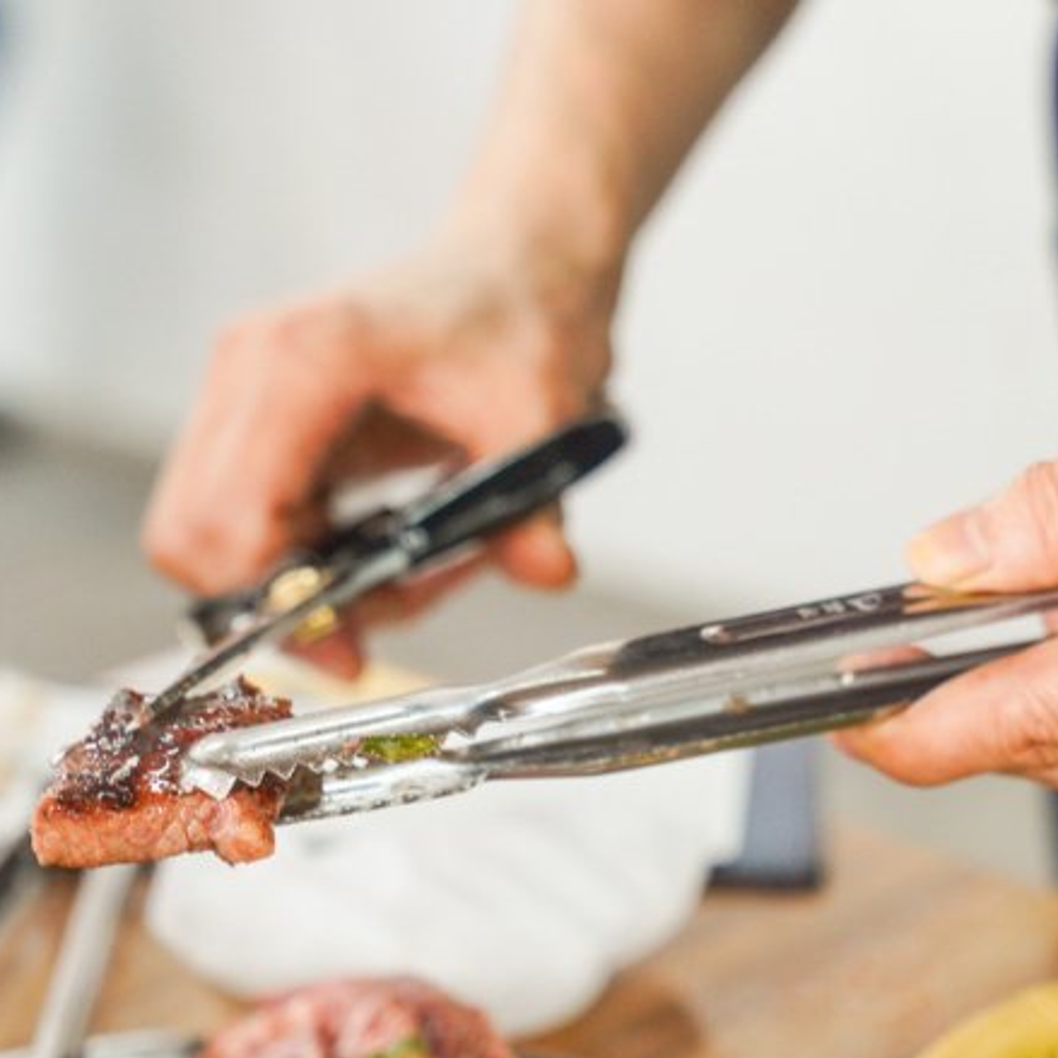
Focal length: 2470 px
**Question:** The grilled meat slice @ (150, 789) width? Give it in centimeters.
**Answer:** approximately 3.4 centimeters

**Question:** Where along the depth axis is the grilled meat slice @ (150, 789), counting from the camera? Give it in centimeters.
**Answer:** approximately 49.5 centimeters

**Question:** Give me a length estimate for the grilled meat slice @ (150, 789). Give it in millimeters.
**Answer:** approximately 55 millimeters

